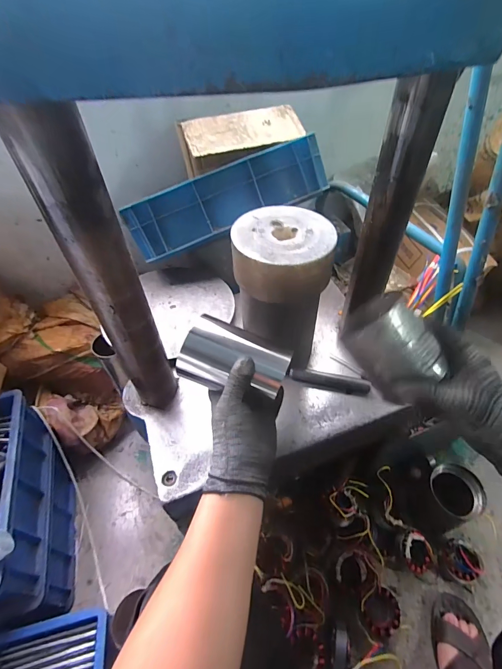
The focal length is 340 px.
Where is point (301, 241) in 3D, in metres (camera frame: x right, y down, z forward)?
(0.071, -0.127, 0.457)

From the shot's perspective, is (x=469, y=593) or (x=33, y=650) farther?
(x=469, y=593)

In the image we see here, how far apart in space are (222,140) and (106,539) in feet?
3.150

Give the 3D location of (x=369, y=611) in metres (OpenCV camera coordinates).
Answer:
(0.256, 0.594, 0.707)

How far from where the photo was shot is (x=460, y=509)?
0.755 m

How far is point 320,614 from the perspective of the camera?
2.167 feet

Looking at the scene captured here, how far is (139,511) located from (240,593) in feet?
2.181

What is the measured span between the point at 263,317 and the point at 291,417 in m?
0.173

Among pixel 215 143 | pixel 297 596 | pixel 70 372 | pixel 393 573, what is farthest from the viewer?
pixel 70 372

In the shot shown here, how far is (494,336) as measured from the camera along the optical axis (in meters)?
1.282

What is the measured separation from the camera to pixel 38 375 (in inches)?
36.31

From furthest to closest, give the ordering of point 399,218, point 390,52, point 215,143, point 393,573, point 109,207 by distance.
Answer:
point 393,573 > point 215,143 > point 399,218 > point 109,207 > point 390,52

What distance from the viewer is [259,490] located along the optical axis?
14.49 inches

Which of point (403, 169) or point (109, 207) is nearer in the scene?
point (109, 207)

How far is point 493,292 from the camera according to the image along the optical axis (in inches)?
50.44

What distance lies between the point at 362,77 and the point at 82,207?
10.62 inches

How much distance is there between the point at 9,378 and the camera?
2.917 feet

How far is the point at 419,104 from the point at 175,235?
0.501 meters

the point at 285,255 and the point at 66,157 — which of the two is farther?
the point at 285,255

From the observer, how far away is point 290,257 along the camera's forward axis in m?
0.431

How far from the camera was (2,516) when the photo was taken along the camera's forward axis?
0.634 m

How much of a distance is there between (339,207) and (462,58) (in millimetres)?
775

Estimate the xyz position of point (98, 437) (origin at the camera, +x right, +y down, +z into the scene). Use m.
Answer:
(-0.418, 0.285, 0.972)
